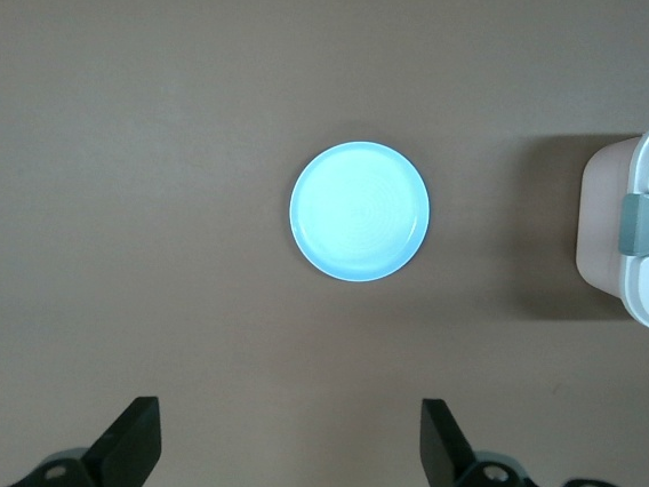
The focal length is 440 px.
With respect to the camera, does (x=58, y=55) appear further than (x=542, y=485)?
No

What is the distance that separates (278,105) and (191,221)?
0.642 ft

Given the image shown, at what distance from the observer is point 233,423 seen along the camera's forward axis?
645 mm

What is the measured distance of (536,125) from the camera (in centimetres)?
60.2

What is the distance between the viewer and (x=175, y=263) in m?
0.61

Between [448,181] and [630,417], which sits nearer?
[448,181]

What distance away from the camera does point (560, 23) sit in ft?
1.93

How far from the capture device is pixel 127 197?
0.60 meters

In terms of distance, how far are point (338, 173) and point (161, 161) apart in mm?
240

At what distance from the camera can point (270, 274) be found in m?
0.62

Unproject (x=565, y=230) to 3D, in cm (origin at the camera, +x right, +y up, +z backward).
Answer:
(33.5, 1.8, -62.0)

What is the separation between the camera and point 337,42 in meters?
0.58

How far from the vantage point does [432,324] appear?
632 millimetres

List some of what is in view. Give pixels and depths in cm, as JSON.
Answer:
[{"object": "light blue plate", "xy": [360, 212], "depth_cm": 60.7}]

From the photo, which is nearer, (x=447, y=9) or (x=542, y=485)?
(x=447, y=9)

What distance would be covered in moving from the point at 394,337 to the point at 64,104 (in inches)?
21.77

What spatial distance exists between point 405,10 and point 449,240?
0.31 metres

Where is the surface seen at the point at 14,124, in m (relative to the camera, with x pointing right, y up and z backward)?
(-0.417, 0.161, -0.589)
